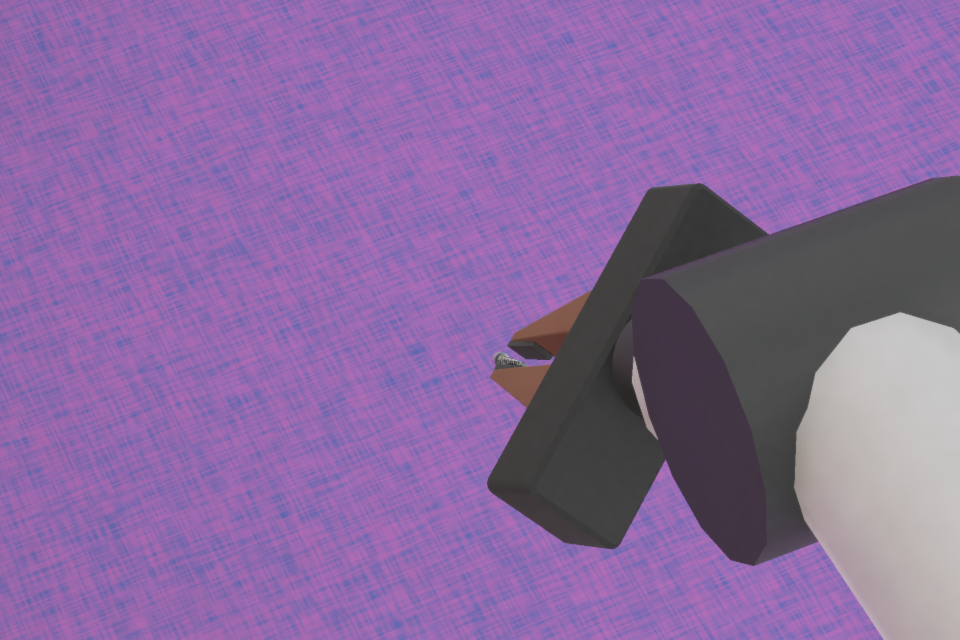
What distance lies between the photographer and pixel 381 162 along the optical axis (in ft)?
7.83

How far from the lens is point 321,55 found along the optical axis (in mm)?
2458

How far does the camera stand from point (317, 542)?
216.8cm

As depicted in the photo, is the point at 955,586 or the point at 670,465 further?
the point at 670,465

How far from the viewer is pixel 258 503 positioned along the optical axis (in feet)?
7.18

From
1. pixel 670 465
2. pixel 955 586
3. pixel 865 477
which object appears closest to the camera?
pixel 955 586

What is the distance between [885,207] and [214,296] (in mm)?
1453

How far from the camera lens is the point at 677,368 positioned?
892 millimetres

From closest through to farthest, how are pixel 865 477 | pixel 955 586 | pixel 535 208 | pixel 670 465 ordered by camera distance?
pixel 955 586
pixel 865 477
pixel 670 465
pixel 535 208

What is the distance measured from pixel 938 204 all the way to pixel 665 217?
14.9cm

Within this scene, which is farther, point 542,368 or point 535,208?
point 535,208

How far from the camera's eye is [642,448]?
3.287 feet

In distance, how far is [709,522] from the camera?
35.96 inches

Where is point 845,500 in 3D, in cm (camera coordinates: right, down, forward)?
(10.4, 5.1, 81.9)

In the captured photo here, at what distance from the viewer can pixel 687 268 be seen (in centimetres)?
88.4

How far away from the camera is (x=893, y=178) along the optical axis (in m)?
2.38

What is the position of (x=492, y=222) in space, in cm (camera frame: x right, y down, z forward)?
(1.0, -8.0, 235.1)

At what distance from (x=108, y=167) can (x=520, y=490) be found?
1.44m

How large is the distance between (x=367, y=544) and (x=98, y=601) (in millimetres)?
205

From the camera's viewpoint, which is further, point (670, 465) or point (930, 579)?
point (670, 465)

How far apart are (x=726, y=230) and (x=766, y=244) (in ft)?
0.44

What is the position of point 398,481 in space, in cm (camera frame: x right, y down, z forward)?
(-6.2, 12.4, 220.1)

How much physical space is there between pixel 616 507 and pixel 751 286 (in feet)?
0.51
